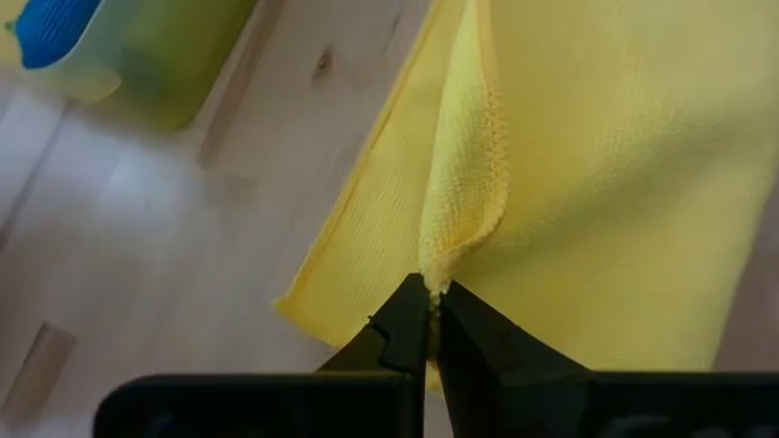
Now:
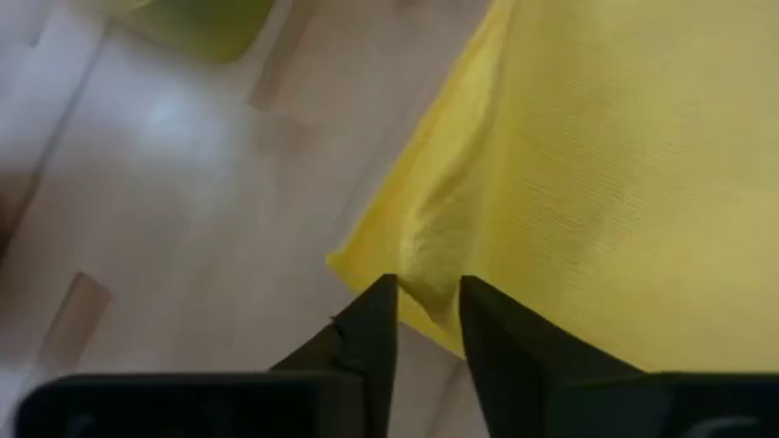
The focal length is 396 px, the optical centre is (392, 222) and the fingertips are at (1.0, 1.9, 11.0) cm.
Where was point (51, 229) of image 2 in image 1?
[16, 285]
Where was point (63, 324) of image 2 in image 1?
[28, 373]
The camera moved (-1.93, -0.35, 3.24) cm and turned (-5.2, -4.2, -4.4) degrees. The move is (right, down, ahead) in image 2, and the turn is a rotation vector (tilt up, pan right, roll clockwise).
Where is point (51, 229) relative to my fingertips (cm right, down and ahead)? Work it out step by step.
Match in image 1: (16, 285)
Lens distortion: small
Without the rotation = (16, 285) rotated by (5.2, 4.2, 4.4) degrees = (68, 220)
Parallax in x = 68 - 51 = 17 px
Pixels from centre = 68 - 392 = -324 px
Depth = (focal length · move right - pixels from centre · move ahead) / parallax = (396 · (-1.93) - (-324) · 3.24) / 17 = (-764.28 - (-1049.76)) / 17 = 285.48 / 17 = 16.8 cm
Right of the camera ≈ -14.7 cm
Down from the camera ≈ 0.3 cm
From the fingertips = (right, down, depth) - fingertips = (-14.7, 0.3, 16.8) - (1.0, 1.9, 11.0) = (-15.7, -1.6, 5.8) cm
Between the fingers? no
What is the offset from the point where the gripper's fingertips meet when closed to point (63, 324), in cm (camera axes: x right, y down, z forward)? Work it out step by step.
Match in image 1: (28, 373)
Lens distortion: small
Without the rotation = (28, 373) rotated by (5.2, 4.2, 4.4) degrees = (78, 301)
Parallax in y = 301 - 324 = -23 px
Pixels from centre = 301 - 222 = 79 px
Depth = (focal length · move down - pixels from centre · move ahead) / parallax = (396 · (-0.35) - 79 · 3.24) / (-23) = (-138.6 - 255.96) / (-23) = -394.56 / (-23) = 17.2 cm
Right of the camera ≈ -14.5 cm
Down from the camera ≈ 4.5 cm
From the fingertips = (right, down, depth) - fingertips = (-14.5, 4.5, 17.2) - (1.0, 1.9, 11.0) = (-15.5, 2.6, 6.2) cm
Between the fingers? no
